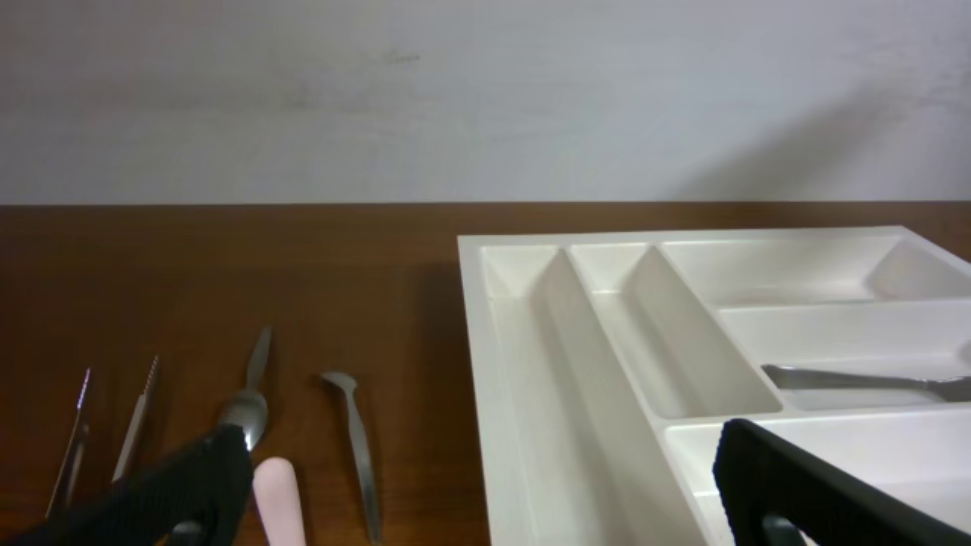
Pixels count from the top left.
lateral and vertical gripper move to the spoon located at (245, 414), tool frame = 5.9 inches to the left and 5.5 inches down.
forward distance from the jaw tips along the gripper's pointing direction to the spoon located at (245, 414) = 6.4 inches.
